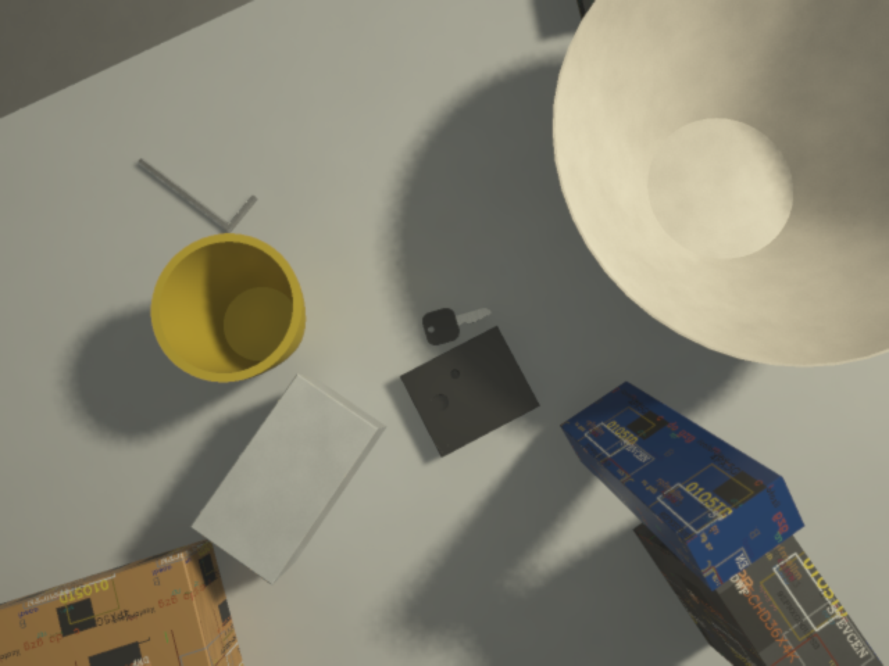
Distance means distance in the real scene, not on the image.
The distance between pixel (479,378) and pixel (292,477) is 12.8 cm.
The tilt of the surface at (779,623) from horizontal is 0 degrees.
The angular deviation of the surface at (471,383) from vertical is 90 degrees.
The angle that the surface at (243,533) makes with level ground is 0 degrees.
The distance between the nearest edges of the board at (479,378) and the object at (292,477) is 2.2 cm.
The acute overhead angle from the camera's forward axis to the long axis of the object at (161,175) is 53 degrees.
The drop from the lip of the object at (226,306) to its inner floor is 6.7 cm.
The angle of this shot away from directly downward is 7 degrees.
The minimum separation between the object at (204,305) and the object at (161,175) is 3.6 cm.
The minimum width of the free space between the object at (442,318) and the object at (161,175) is 13.4 cm.
